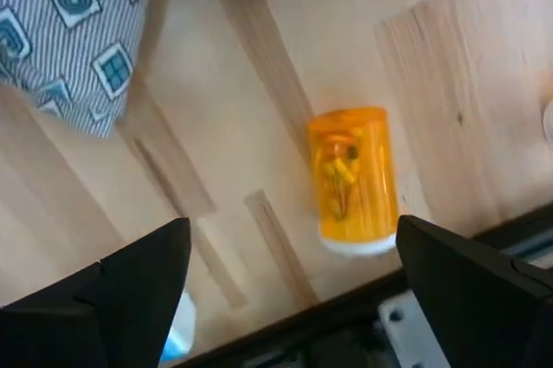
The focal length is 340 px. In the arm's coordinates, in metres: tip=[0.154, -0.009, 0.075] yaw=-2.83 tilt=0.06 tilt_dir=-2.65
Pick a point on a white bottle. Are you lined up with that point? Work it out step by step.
White bottle: at (178, 346)
Spot straight below the gripper: (281, 159)
Offset right in the picture ~ -0.058 m
Offset up in the picture ~ -0.096 m
Picture right, in the arm's axes = (cos(yaw), sin(yaw)) = (cos(-2.83), sin(-2.83)) = (-0.952, -0.307)
Picture up, in the arm's axes = (-sin(yaw), cos(yaw)) = (0.307, -0.952)
Move = offset right * picture right + offset up * picture up = -0.058 * (-0.952, -0.307) + (-0.096) * (0.307, -0.952) = (0.026, 0.109) m
New position = tip + move = (0.154, -0.009) + (0.026, 0.109) = (0.180, 0.100) m
Length of the move = sqrt(0.026**2 + 0.109**2) = 0.112 m
Lined up (within 0.02 m)? 0.112 >= 0.02, so no
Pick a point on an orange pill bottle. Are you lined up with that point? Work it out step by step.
Orange pill bottle: at (350, 138)
Spot straight below the gripper: (281, 159)
Offset right in the picture ~ 0.030 m
Offset up in the picture ~ 0.019 m
Picture right, in the arm's axes = (cos(yaw), sin(yaw)) = (cos(-2.83), sin(-2.83)) = (-0.952, -0.307)
Picture up, in the arm's axes = (-sin(yaw), cos(yaw)) = (0.307, -0.952)
Move = offset right * picture right + offset up * picture up = 0.030 * (-0.952, -0.307) + 0.019 * (0.307, -0.952) = (-0.023, -0.027) m
New position = tip + move = (0.154, -0.009) + (-0.023, -0.027) = (0.131, -0.036) m
Length of the move = sqrt((-0.023)**2 + (-0.027)**2) = 0.035 m
Lined up (within 0.02 m)? 0.035 >= 0.02, so no
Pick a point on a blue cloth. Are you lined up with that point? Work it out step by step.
Blue cloth: at (50, 41)
Spot straight below the gripper: (281, 159)
Offset right in the picture ~ -0.094 m
Offset up in the picture ~ 0.061 m
Picture right, in the arm's axes = (cos(yaw), sin(yaw)) = (cos(-2.83), sin(-2.83)) = (-0.952, -0.307)
Picture up, in the arm's axes = (-sin(yaw), cos(yaw)) = (0.307, -0.952)
Move = offset right * picture right + offset up * picture up = -0.094 * (-0.952, -0.307) + 0.061 * (0.307, -0.952) = (0.108, -0.029) m
New position = tip + move = (0.154, -0.009) + (0.108, -0.029) = (0.262, -0.038) m
Length of the move = sqrt(0.108**2 + (-0.029)**2) = 0.112 m
Lined up (within 0.02 m)? 0.112 >= 0.02, so no
